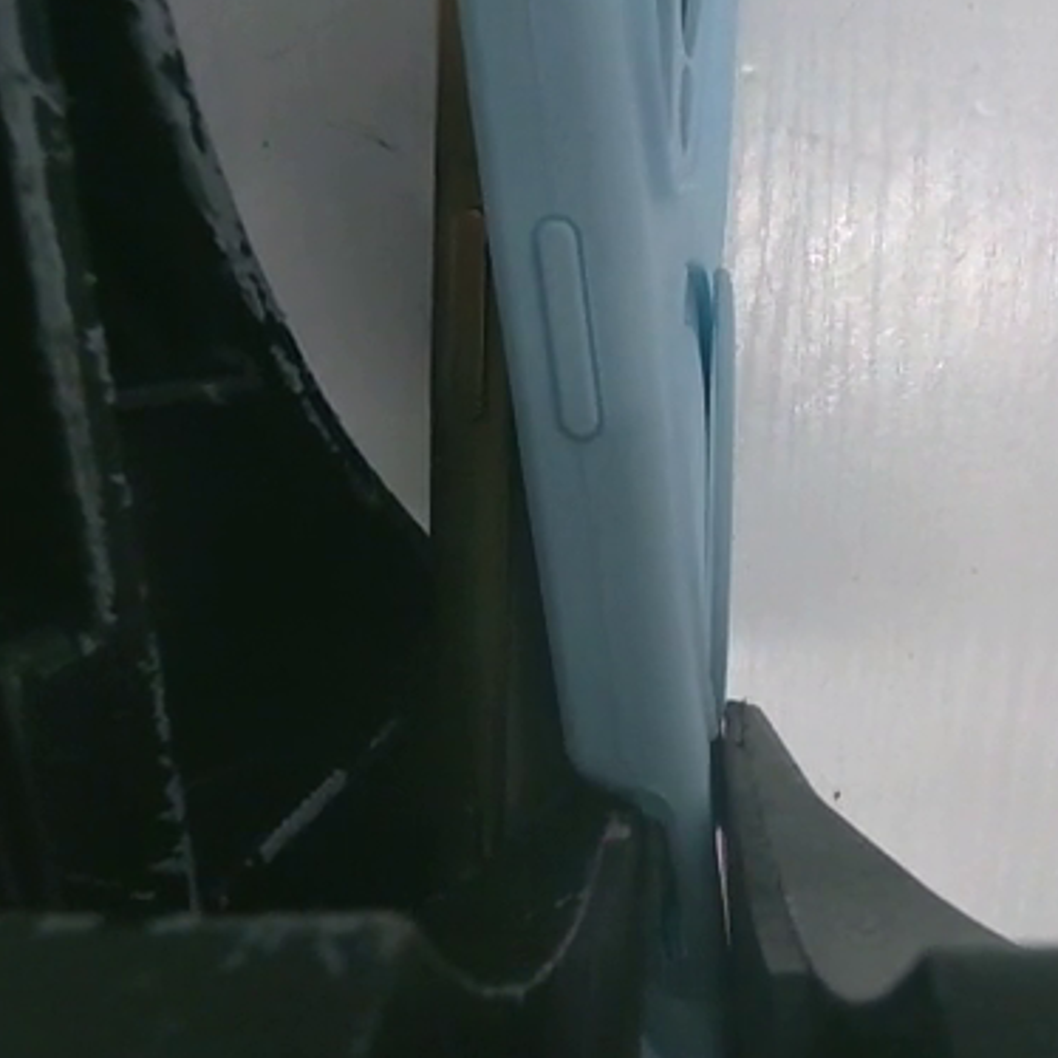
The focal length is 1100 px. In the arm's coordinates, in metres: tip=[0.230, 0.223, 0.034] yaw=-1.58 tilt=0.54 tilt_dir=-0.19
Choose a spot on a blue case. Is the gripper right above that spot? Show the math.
Blue case: pixel (635, 632)
Going straight down, the gripper lands at: (682, 720)
Gap right in the image ≈ -0.008 m
Gap up in the image ≈ 0.027 m
Image right, in the arm's axes = (cos(yaw), sin(yaw)) = (cos(-1.58), sin(-1.58)) = (-0.009, -1.000)
Image up, in the arm's axes = (-sin(yaw), cos(yaw)) = (1.000, -0.009)
Move = gap right × image right + gap up × image up = -0.008 × (-0.009, -1.000) + 0.027 × (1.000, -0.009) = (0.027, 0.008) m
Goal = tip + move = (0.230, 0.223) + (0.027, 0.008) = (0.257, 0.231) m
Length of the move = √(0.027² + 0.008²) = 0.028 m
Lined up (within 0.02 m)? 0.028 ≥ 0.02, so no
